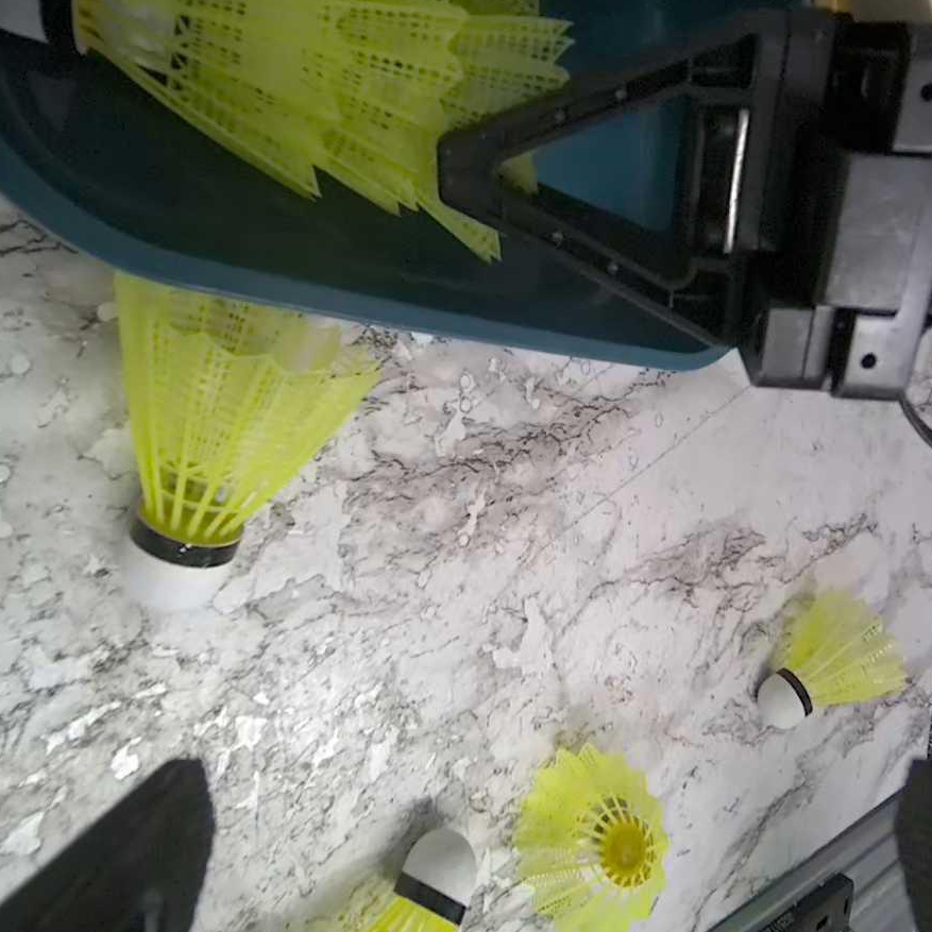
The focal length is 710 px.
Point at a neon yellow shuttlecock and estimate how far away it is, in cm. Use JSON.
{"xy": [588, 835], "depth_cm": 31.0}
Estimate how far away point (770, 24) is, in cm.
13.0
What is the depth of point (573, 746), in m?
0.314
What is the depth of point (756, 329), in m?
0.136
